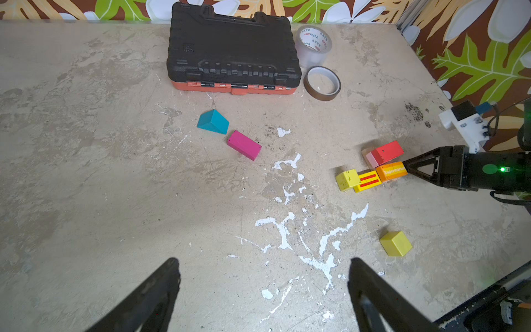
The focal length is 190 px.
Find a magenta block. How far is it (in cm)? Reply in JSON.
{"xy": [240, 142], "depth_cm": 35.2}
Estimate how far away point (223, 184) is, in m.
0.331
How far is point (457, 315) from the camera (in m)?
0.322
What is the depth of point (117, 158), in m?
0.314
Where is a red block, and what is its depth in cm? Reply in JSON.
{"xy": [390, 151], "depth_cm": 37.3}
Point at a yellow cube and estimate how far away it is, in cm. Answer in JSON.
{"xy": [395, 242], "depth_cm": 32.4}
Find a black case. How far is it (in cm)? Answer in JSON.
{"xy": [222, 49], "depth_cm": 37.2}
